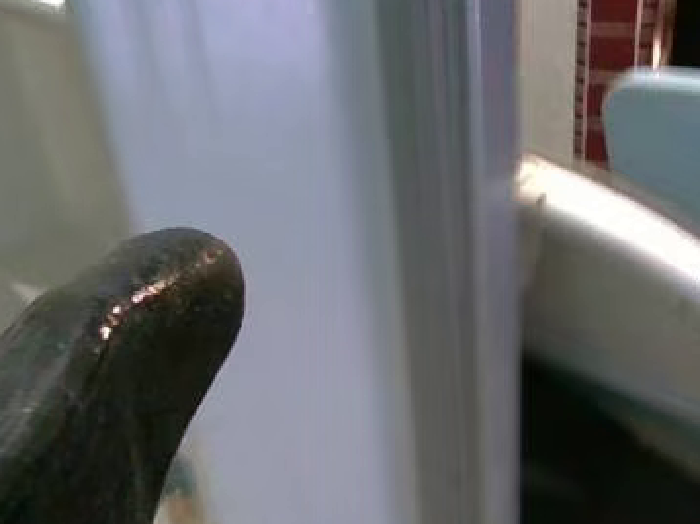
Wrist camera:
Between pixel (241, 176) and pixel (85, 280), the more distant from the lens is pixel (241, 176).
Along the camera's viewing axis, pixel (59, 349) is 2.7 inches out.
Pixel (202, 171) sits 9.4 inches from the camera.
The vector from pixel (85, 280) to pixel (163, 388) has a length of 0.5 inches.
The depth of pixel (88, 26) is 8.5 inches.
